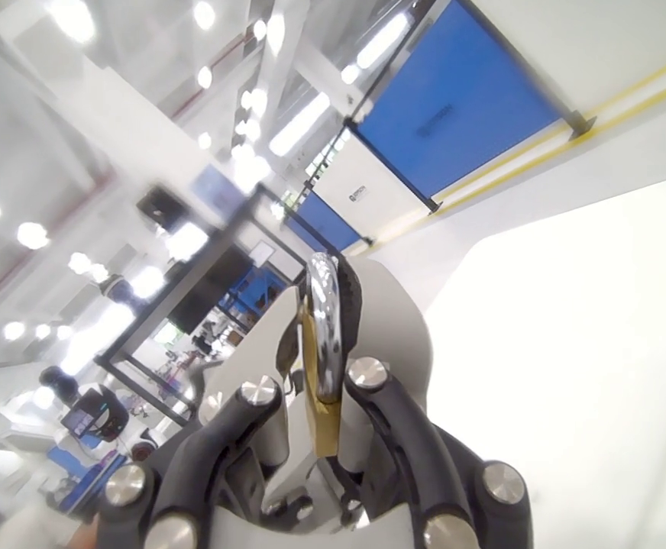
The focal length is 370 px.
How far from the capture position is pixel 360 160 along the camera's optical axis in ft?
10.997

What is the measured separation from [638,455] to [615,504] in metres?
0.038

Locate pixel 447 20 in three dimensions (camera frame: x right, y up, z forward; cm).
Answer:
(65.9, 146.3, 213.6)

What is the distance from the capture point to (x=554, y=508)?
0.261m

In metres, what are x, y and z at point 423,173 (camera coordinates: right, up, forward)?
(0.784, 0.882, 3.244)

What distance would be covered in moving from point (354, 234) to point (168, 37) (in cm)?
306.3

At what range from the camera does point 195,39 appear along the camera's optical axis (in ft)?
14.686

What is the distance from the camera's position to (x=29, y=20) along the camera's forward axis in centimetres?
231.1

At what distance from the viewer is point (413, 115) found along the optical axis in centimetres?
279.9

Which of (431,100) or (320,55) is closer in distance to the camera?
(431,100)

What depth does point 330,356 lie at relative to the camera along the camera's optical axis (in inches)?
4.24

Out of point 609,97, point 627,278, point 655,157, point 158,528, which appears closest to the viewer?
point 158,528

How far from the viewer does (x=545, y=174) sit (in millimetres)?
2136

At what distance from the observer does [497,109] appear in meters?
2.442

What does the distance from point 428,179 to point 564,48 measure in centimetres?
143.4

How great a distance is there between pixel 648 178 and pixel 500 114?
4.148 feet

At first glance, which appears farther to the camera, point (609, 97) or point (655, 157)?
point (609, 97)
